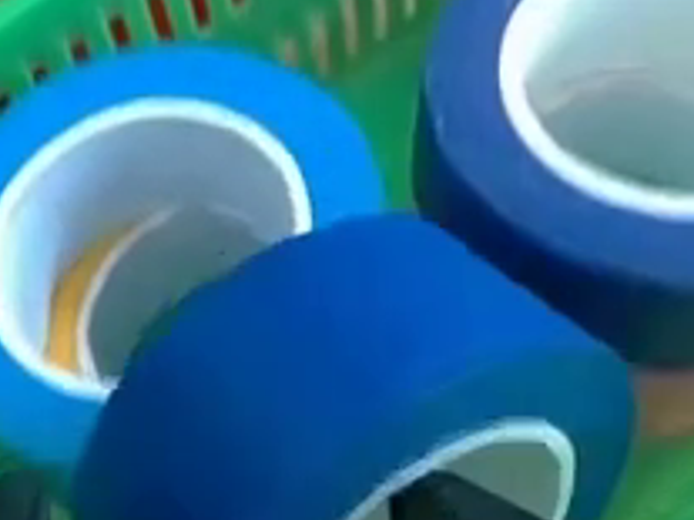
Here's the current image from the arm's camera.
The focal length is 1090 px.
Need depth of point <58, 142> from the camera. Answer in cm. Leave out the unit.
14.2

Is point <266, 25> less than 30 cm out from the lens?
Yes

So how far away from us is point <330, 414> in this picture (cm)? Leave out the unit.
9.9

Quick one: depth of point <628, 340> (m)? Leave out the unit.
0.145

